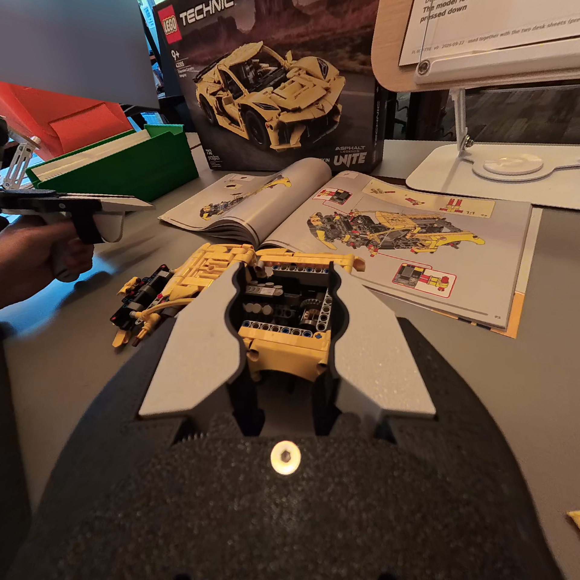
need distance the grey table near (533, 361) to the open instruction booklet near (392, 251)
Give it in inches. 5.8 inches
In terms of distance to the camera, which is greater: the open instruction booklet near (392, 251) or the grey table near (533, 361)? the open instruction booklet
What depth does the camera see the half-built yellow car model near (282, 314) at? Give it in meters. 0.197 meters
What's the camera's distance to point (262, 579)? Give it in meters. 0.036 meters
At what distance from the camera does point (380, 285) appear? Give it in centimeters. 23.8 centimeters
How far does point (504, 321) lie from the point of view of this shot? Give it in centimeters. 18.5 centimeters
